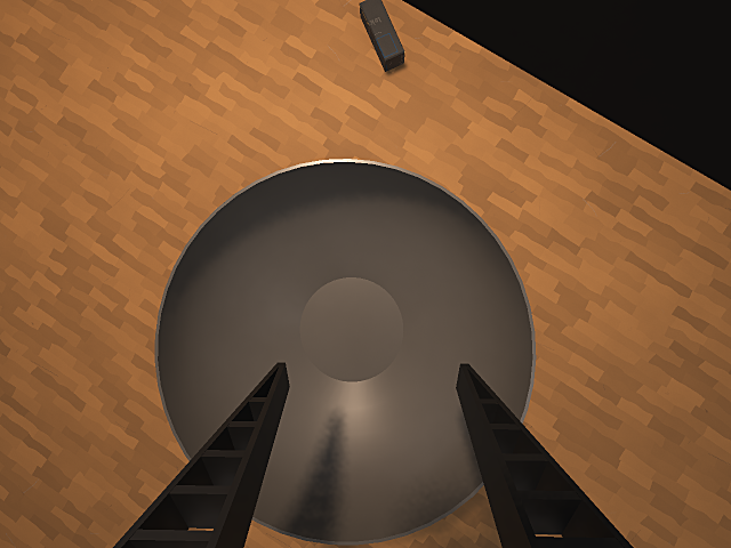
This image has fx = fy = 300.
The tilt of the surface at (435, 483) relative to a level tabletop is 66°.
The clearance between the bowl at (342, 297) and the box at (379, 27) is 12.0 cm.
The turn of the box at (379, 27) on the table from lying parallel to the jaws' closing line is 67°.
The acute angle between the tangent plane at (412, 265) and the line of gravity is 55°.
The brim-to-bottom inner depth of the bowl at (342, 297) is 7.2 cm.
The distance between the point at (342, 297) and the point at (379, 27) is 22.1 cm.
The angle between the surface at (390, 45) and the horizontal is 0°.
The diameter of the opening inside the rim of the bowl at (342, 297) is 21.9 cm.
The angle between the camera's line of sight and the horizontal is 86°.
